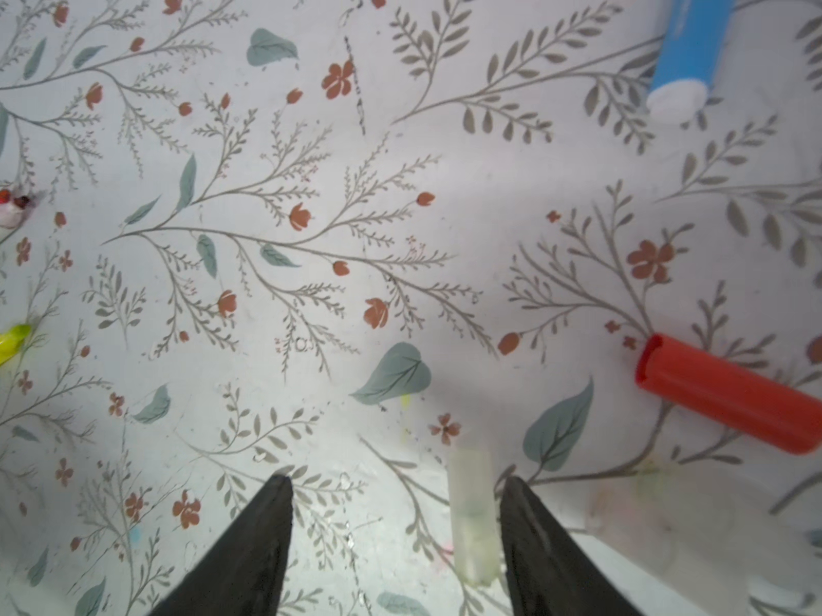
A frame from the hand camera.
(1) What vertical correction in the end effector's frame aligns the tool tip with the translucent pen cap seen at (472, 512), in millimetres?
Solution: down: 31 millimetres
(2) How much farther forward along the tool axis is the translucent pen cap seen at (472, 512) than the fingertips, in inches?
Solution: roughly 0.6 inches
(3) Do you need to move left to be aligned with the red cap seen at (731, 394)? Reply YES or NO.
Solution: NO
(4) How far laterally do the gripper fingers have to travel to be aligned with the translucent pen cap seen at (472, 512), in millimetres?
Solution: right: 28 millimetres
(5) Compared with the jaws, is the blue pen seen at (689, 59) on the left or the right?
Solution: right
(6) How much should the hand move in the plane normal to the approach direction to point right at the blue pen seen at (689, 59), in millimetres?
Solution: right: 88 millimetres / up: 101 millimetres
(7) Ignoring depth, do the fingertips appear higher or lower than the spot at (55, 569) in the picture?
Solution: higher
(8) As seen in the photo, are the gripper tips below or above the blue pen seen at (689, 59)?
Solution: below
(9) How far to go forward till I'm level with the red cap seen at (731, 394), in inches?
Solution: roughly 0.3 inches
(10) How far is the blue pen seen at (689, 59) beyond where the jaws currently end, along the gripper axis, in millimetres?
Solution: roughly 57 millimetres
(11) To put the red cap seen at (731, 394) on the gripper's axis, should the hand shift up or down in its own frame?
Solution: up
